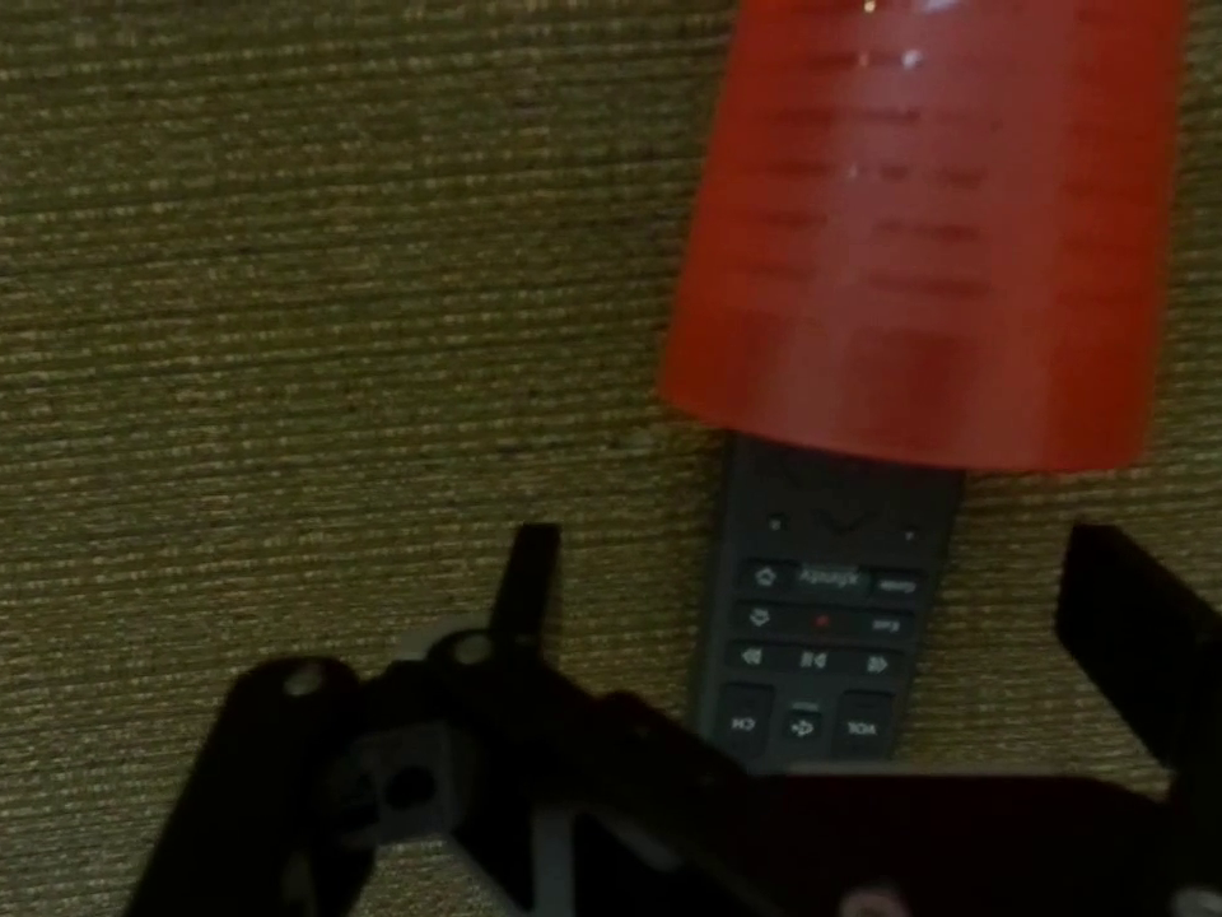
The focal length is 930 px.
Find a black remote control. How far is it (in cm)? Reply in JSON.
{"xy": [836, 524], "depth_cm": 17.6}
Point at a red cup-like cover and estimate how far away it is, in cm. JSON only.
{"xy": [915, 320], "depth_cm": 12.1}
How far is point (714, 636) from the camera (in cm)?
18.4
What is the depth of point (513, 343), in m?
0.18
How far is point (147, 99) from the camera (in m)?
0.17
